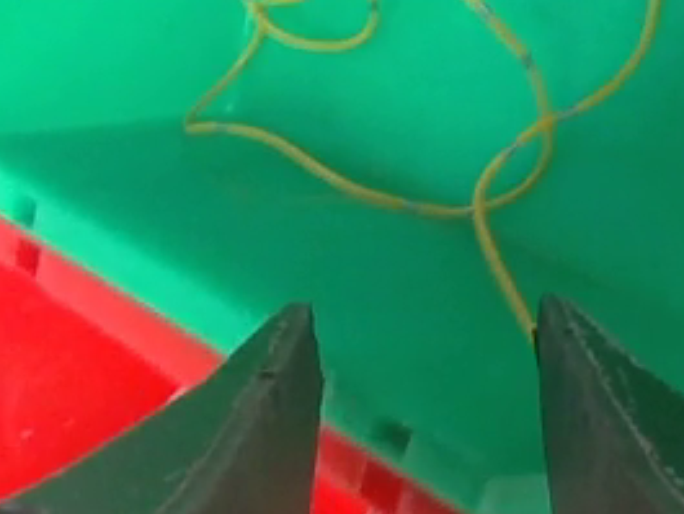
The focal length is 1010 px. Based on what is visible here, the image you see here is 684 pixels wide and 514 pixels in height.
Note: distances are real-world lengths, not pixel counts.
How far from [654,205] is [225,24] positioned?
0.110 m

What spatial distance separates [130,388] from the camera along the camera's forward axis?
247 mm

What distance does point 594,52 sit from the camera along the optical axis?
18.8 cm

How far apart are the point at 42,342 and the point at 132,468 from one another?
15.0 cm

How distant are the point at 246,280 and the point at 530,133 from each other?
2.54 inches

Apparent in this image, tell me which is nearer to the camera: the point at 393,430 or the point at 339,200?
the point at 393,430

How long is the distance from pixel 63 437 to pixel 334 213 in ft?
0.290

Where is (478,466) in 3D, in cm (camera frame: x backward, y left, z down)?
(-13.6, -1.9, 2.8)

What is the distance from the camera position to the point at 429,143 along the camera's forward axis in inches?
8.52

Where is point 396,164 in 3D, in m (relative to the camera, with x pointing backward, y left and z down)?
(-0.223, -0.012, -0.021)

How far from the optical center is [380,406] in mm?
145

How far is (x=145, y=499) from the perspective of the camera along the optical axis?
0.270 feet

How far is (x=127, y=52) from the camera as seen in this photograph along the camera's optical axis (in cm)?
22.2

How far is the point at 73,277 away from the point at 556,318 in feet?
0.324

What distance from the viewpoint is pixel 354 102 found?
8.95 inches

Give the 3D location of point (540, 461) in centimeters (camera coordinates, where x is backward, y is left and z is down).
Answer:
(-13.9, -2.8, 2.8)

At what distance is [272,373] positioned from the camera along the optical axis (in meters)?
0.114

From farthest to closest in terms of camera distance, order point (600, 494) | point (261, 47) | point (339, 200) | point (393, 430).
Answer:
point (261, 47)
point (339, 200)
point (393, 430)
point (600, 494)

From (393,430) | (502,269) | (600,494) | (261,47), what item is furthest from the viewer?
(261,47)

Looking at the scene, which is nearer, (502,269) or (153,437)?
(153,437)

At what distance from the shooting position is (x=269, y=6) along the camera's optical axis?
9.37 inches

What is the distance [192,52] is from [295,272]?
7.8cm
